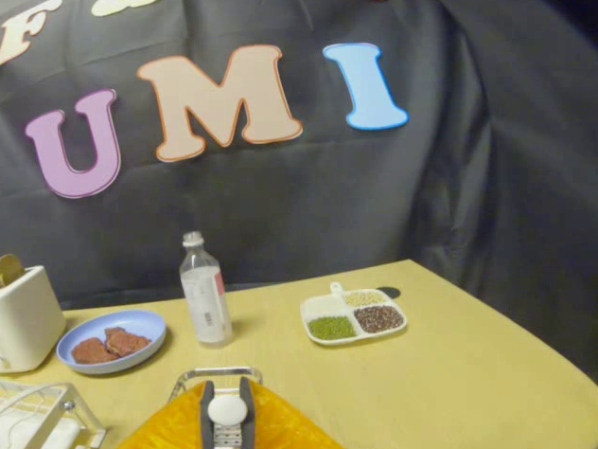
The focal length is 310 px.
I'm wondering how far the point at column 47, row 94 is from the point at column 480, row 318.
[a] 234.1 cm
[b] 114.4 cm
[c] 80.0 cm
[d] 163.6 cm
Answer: [b] 114.4 cm
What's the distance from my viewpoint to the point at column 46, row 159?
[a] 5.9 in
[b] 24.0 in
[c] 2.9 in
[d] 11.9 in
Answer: [b] 24.0 in
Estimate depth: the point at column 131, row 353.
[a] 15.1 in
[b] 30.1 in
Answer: [a] 15.1 in
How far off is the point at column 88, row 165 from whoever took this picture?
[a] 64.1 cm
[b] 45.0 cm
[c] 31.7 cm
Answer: [a] 64.1 cm
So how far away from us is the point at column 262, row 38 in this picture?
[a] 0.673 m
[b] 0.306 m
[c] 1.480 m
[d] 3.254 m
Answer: [a] 0.673 m
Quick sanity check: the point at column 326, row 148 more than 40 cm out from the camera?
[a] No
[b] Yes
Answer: [b] Yes
